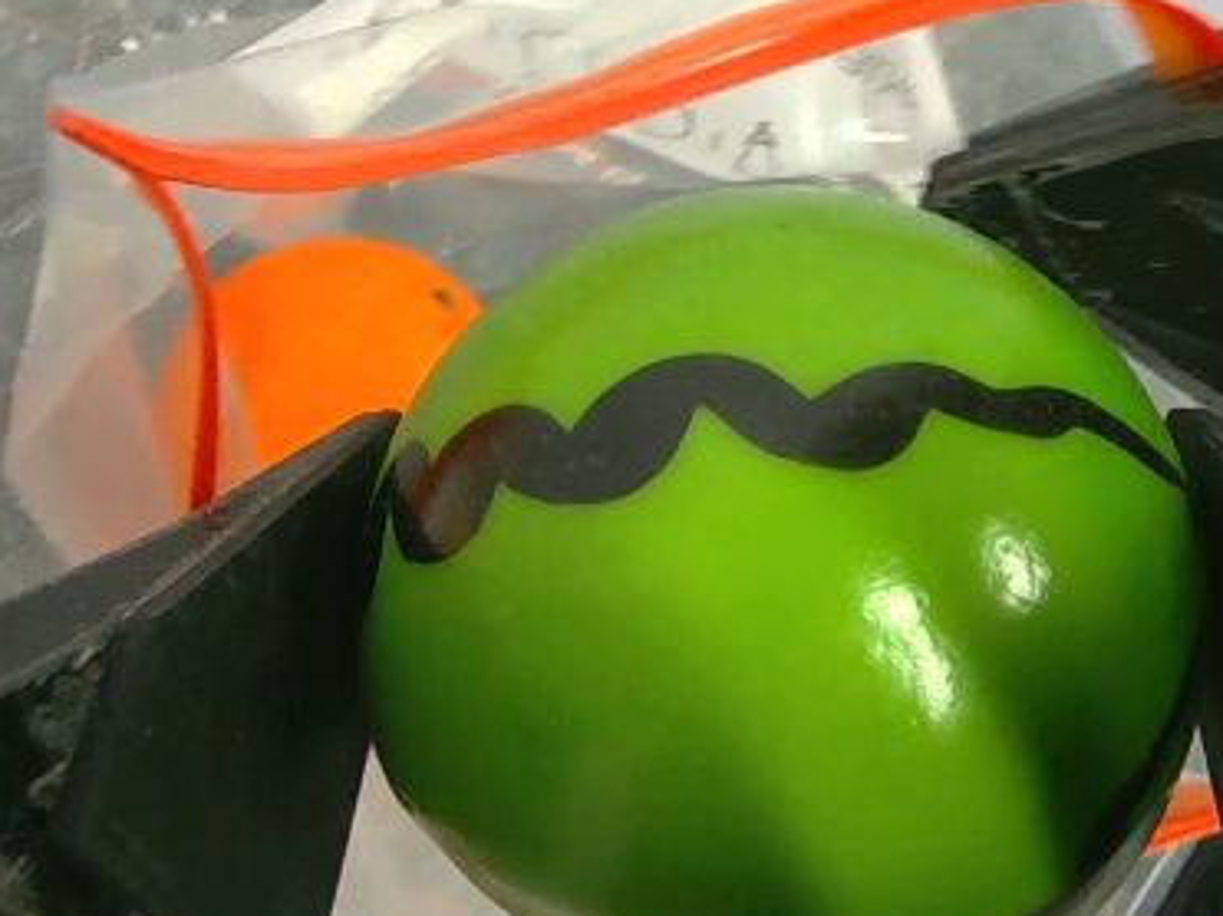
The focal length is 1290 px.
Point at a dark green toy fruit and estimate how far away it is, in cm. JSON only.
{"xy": [779, 621], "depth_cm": 9.4}
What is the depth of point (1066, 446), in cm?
10.5
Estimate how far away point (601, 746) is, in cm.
9.4
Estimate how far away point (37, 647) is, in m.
0.083
